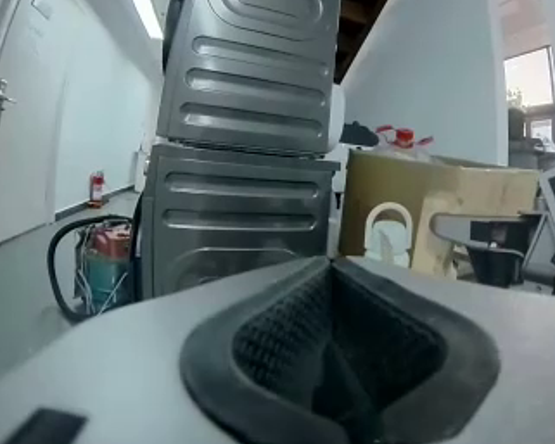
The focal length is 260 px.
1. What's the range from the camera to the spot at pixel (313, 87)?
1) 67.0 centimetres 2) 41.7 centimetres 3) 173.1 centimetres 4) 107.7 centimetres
1)
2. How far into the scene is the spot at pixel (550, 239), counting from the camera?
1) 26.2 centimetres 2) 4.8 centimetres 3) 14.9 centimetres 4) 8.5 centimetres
3)
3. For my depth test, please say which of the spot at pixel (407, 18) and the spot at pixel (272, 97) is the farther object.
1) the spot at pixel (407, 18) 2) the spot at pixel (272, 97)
1)
